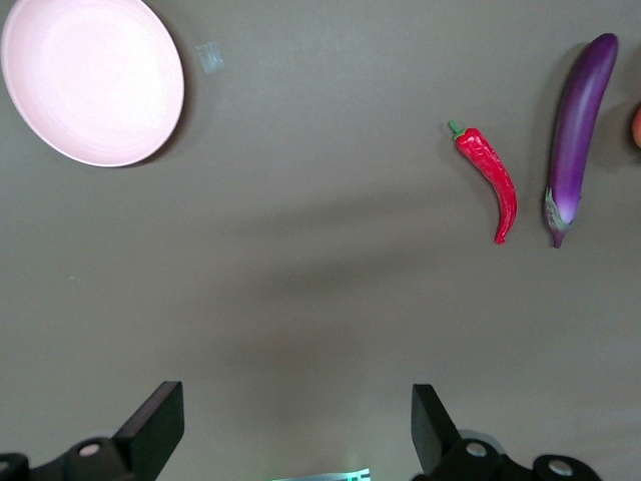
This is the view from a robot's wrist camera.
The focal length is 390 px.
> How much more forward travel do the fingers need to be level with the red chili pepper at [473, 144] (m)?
The forward distance from the fingertips along the gripper's pointing direction to the red chili pepper at [473, 144] is 0.316 m.
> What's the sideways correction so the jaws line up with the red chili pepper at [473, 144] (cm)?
The TCP must translate sideways to align with the red chili pepper at [473, 144], by 19.0 cm to the right.
